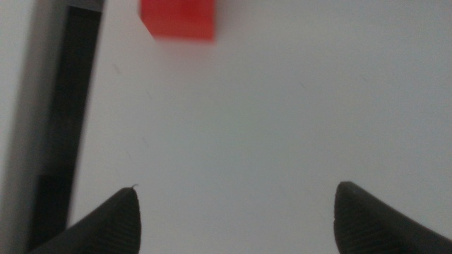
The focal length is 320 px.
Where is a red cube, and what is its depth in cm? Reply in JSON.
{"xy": [179, 20], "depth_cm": 22.6}
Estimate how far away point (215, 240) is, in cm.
27.2
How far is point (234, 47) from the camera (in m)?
0.273
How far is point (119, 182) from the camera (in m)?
0.270
